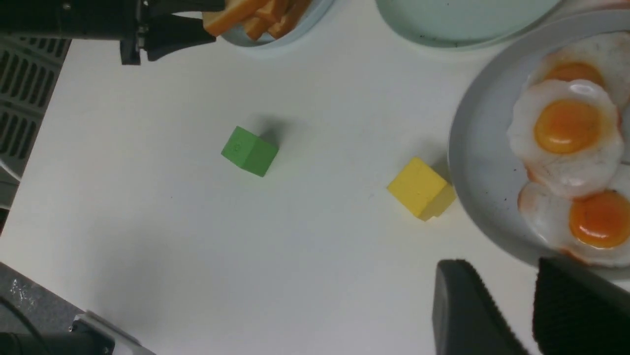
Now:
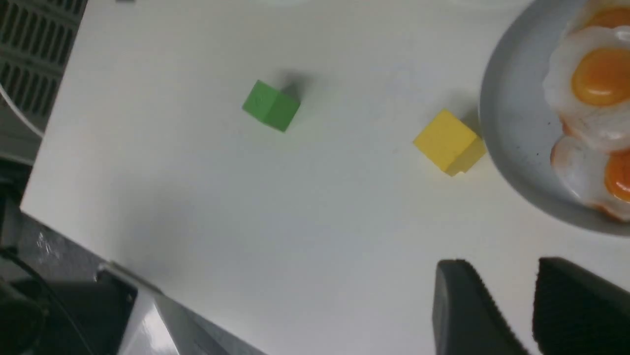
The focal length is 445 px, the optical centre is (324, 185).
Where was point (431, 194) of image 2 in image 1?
[406, 238]
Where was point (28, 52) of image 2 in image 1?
[8, 94]
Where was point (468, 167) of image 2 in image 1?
[440, 212]
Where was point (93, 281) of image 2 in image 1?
[68, 330]
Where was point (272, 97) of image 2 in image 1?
[251, 143]
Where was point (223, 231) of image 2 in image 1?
[201, 276]
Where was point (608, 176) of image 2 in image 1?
[572, 221]
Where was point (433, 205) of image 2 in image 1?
[408, 249]
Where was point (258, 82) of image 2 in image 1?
[237, 128]
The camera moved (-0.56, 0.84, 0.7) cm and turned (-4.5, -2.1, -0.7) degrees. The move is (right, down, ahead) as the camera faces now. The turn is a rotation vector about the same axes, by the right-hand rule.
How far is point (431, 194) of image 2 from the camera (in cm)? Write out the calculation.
Same point in image 1: (406, 238)
Lens distortion: small
With the camera's turn undone = (406, 238) rotated by (4.5, 2.1, 0.7) degrees = (422, 204)
Disparity in y = 204 - 194 = 10 px
Pixels from centre = 204 - 185 = 19 px
Depth = (focal length × move down - pixels from centre × move ahead) / disparity = (445 × 0.84 - 19 × 0.7) / 10 = (373.8 - 13.3) / 10 = 360.5 / 10 = 36.0 cm
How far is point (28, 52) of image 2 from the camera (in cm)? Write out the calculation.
Same point in image 1: (8, 94)
Lens distortion: small
With the camera's turn undone = (8, 94) rotated by (4.5, 2.1, 0.7) degrees = (27, 56)
Disparity in y = 56 - 52 = 4 px, too small to triangulate
Depth by eye ≈ 95.3 cm
